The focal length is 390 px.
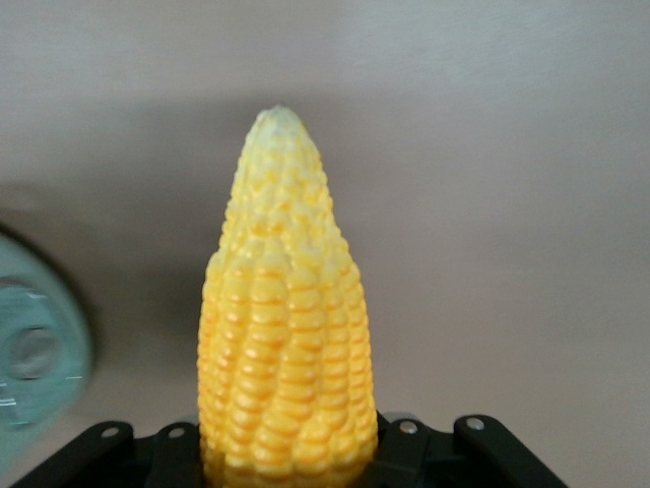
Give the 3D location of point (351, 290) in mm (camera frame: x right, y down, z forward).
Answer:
(7, 13, 114)

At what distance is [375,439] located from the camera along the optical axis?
108mm

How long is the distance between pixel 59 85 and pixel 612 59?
0.409 meters

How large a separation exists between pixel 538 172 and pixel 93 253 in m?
0.393

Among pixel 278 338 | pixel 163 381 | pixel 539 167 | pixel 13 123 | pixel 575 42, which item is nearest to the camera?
pixel 278 338

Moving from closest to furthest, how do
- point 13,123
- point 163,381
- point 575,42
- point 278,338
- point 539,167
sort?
point 278,338, point 575,42, point 539,167, point 13,123, point 163,381

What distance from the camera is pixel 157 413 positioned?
17.55 inches

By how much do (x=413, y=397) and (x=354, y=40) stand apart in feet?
1.091

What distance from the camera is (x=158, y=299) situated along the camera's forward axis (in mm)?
381

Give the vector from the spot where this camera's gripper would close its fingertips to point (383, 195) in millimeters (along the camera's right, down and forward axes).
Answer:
(56, -100, 156)

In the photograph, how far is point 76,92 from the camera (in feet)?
1.010

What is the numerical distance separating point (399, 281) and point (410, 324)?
0.157 feet

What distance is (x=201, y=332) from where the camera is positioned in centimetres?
11.1

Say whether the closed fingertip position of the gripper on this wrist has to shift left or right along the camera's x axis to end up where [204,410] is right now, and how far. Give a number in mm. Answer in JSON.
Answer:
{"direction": "left", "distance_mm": 23}

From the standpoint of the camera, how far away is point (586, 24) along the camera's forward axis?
26.0cm

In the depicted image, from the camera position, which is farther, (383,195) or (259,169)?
(383,195)

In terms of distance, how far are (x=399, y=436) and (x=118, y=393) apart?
0.432 meters

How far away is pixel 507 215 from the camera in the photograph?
0.316m

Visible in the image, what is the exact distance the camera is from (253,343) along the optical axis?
98mm

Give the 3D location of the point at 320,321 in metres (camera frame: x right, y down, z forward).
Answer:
(-0.002, 0.020, 0.102)

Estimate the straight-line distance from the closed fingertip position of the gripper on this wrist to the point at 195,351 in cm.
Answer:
27.4

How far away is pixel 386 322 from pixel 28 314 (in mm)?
305

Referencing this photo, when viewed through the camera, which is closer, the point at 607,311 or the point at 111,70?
the point at 111,70

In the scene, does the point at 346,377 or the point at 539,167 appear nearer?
the point at 346,377

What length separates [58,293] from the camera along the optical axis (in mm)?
363

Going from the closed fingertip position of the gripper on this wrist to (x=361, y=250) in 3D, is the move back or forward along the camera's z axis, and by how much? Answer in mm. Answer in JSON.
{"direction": "forward", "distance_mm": 177}

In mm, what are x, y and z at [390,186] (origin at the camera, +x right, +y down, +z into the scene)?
(51, -47, 316)
